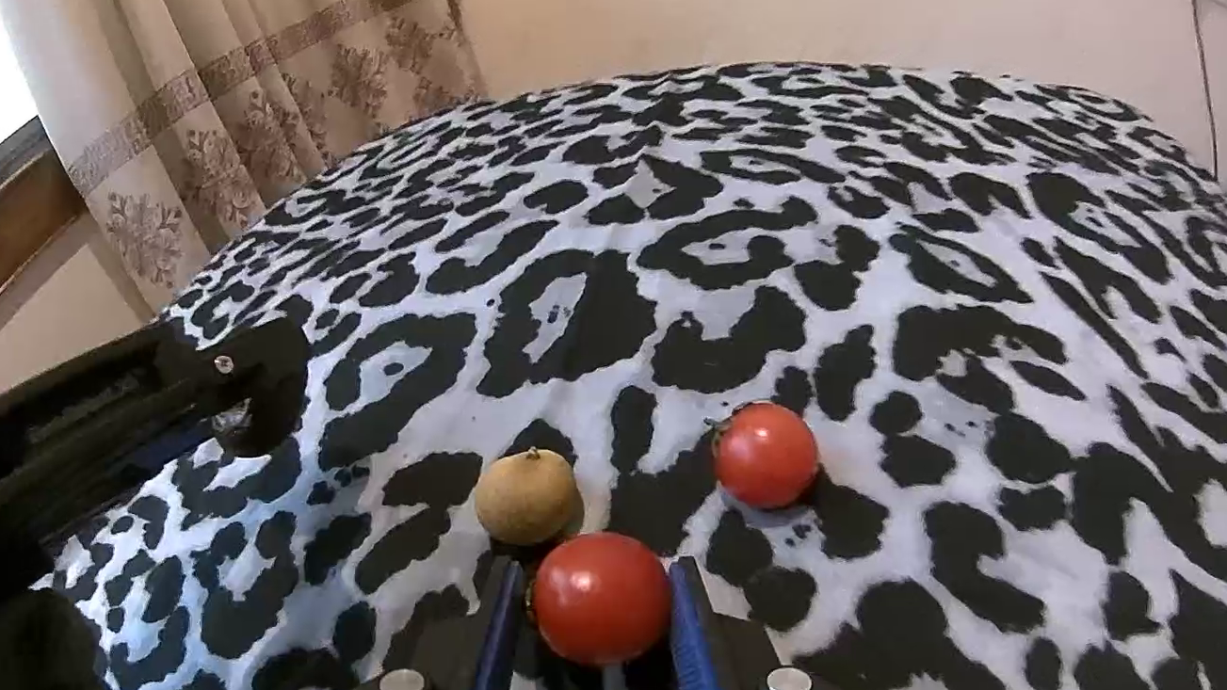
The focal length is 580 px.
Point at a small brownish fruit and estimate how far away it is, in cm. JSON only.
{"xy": [525, 495], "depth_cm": 15.0}
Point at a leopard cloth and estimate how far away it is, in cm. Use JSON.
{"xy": [1069, 393], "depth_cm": 13.8}
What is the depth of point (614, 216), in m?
0.250
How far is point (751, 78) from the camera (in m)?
0.337
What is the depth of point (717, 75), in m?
0.348
